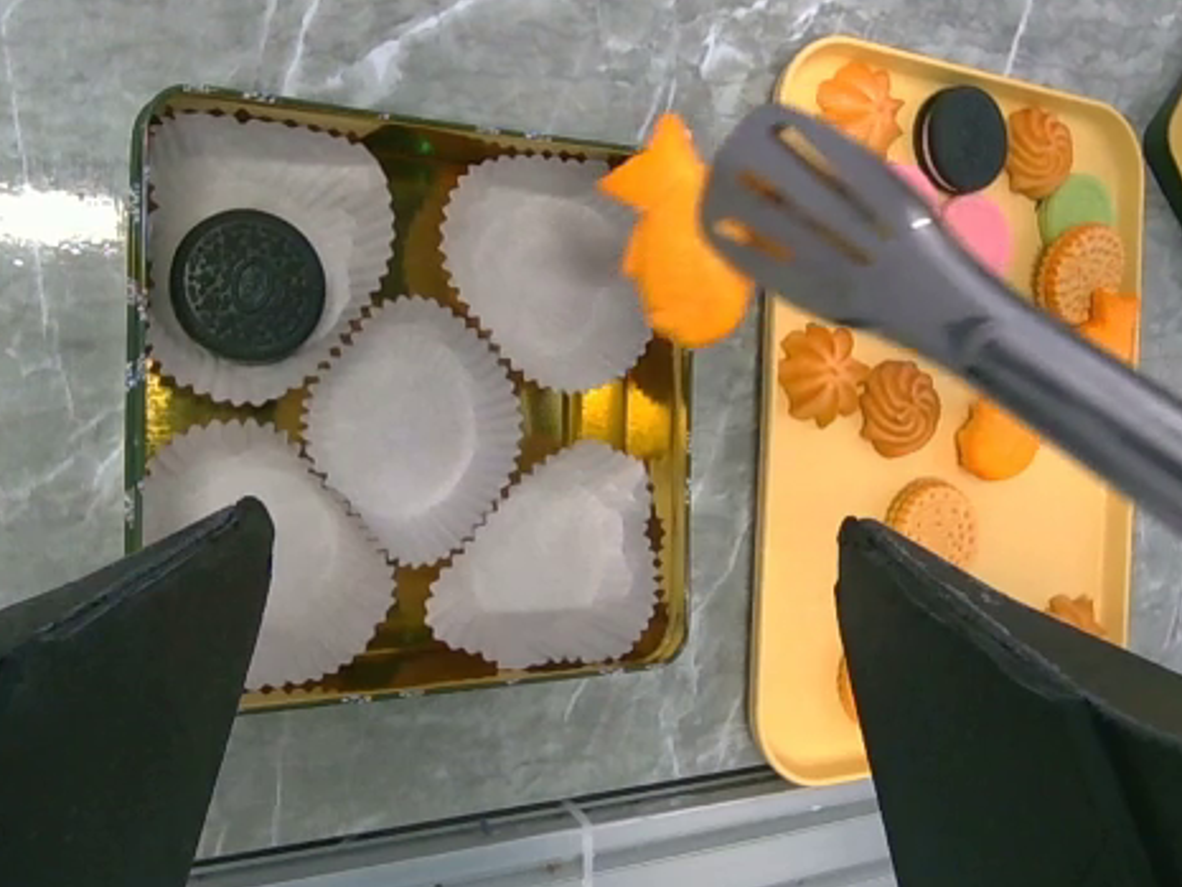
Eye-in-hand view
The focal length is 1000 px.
Query: Putting the orange cookie at column 1081, row 268 into the spot the dark chocolate disc at column 245, row 275 currently occupies means moving it which way in the image, right or left?
Result: Left
Query: If the robot turns its camera a little to the right, does the orange cookie at column 1081, row 268 move toward the middle of the view?
Result: Yes
Query: By the rule that equal-sized things look smaller with distance, which of two equal-sized objects at these positions would seem largest, the dark chocolate disc at column 245, row 275 or the orange cookie at column 1081, row 268?
Result: The dark chocolate disc
